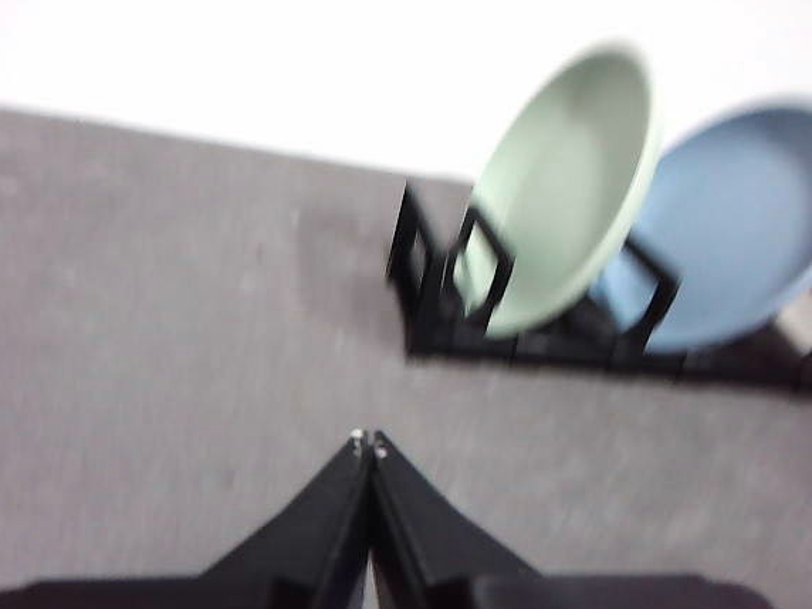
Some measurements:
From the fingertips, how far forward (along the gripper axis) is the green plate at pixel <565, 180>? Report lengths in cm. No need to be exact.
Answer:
approx. 36 centimetres
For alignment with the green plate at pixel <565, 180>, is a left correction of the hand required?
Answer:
no
